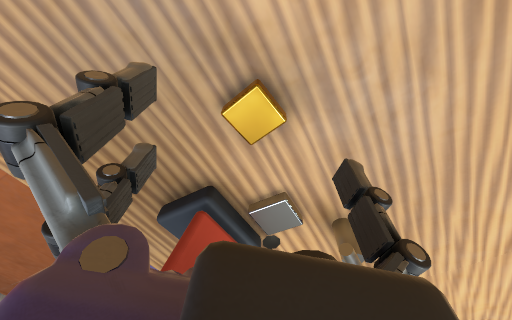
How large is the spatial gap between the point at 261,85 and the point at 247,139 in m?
0.054

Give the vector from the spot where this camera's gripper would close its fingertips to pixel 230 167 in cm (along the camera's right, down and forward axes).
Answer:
(-2.8, 1.8, 11.2)

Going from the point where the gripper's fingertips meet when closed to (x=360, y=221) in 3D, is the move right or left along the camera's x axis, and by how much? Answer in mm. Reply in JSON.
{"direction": "right", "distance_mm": 61}

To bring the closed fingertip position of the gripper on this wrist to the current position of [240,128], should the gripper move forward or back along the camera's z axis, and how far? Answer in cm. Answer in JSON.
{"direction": "forward", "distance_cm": 6.0}

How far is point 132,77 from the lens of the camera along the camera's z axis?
0.105 m

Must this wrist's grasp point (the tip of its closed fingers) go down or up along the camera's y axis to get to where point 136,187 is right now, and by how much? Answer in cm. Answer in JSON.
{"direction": "down", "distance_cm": 2.6}

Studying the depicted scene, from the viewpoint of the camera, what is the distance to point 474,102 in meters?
0.209

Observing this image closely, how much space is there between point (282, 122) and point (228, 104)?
53 mm

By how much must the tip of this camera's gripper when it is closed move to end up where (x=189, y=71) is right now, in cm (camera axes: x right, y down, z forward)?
(-5.8, -7.1, 4.8)

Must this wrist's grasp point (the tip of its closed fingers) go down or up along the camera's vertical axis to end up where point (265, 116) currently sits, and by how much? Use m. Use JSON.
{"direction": "up", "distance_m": 0.031}

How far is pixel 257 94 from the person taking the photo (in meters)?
0.193

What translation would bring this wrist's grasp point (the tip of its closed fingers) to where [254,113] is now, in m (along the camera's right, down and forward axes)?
(0.001, -0.034, 0.050)

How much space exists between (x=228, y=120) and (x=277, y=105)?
0.048 metres

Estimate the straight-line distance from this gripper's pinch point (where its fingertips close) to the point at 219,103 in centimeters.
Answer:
8.6

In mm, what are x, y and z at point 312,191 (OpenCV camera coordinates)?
(72, 40, 284)

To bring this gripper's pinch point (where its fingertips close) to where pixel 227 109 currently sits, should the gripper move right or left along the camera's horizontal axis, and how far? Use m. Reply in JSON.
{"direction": "left", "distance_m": 0.023}

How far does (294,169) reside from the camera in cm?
26.4

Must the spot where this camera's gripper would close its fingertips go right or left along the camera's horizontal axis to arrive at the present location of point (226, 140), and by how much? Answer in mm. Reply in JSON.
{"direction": "left", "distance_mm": 30}

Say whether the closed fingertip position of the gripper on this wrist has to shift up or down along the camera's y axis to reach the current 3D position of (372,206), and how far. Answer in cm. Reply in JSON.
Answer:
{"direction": "down", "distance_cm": 3.4}

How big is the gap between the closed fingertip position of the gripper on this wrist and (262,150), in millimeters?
96
